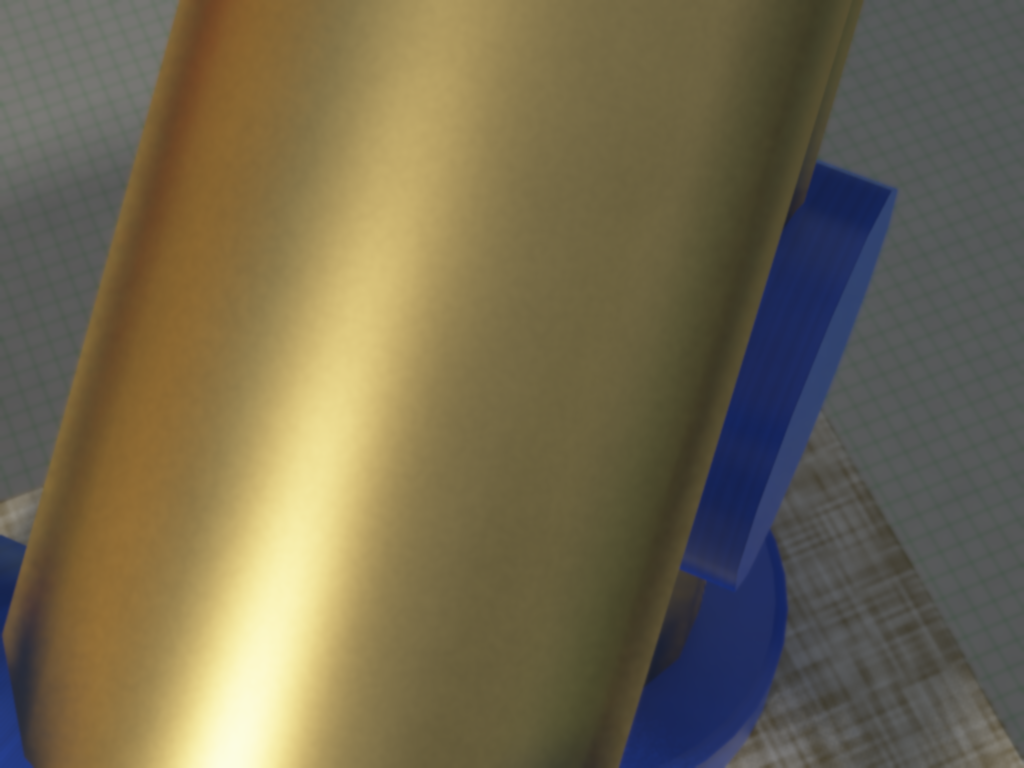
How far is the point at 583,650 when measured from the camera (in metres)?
0.218

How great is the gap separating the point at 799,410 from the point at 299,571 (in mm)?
229

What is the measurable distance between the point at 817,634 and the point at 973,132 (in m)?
1.302

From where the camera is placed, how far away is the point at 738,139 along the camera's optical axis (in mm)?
214

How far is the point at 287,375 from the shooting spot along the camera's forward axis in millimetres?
205

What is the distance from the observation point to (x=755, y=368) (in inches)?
16.02

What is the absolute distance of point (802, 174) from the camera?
1.335ft

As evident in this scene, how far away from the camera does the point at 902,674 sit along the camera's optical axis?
621 millimetres

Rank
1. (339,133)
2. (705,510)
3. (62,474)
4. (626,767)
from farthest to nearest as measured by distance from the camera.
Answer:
(626,767) > (705,510) > (62,474) > (339,133)

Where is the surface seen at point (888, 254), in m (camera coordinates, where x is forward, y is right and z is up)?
(1.791, 0.322, 0.111)

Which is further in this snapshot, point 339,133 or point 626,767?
point 626,767

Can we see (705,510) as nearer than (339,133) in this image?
No

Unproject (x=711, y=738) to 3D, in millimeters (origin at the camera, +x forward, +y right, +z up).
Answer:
(575, 55, -97)

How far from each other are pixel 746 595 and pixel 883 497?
1.110 metres

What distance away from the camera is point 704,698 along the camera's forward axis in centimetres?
58.0

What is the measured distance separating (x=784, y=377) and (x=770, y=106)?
194 mm

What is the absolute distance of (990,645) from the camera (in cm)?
162.0

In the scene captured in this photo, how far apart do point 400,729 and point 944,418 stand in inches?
61.05

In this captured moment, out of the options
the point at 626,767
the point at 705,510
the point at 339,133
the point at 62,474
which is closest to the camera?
the point at 339,133

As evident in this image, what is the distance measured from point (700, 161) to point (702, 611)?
39.3cm

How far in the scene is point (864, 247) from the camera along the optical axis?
0.418m

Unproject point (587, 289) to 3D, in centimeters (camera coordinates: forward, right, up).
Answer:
(20.6, 0.7, 0.9)
